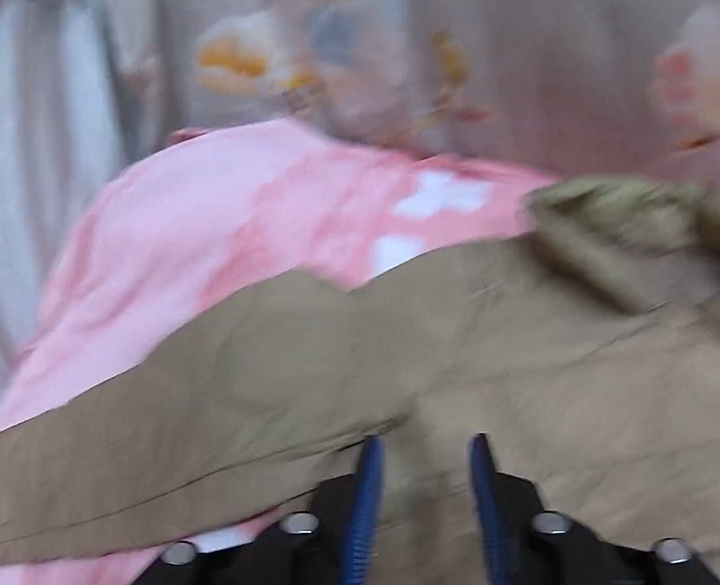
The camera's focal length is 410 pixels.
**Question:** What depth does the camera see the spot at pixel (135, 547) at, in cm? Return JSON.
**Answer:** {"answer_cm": 18.0}

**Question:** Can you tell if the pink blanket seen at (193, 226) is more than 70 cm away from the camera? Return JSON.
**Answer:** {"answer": false}

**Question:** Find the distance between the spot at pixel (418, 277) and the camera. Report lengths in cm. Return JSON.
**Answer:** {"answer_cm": 31.0}

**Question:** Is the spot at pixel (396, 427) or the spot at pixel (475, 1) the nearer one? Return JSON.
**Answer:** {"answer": "spot at pixel (396, 427)"}

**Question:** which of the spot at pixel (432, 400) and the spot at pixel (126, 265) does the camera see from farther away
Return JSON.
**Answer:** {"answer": "spot at pixel (126, 265)"}

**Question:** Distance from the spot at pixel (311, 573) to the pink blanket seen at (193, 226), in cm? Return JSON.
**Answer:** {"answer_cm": 36.8}

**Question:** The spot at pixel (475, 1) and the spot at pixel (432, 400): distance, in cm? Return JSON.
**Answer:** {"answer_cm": 38.3}

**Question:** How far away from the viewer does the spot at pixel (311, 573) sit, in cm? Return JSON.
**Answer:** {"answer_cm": 6.3}

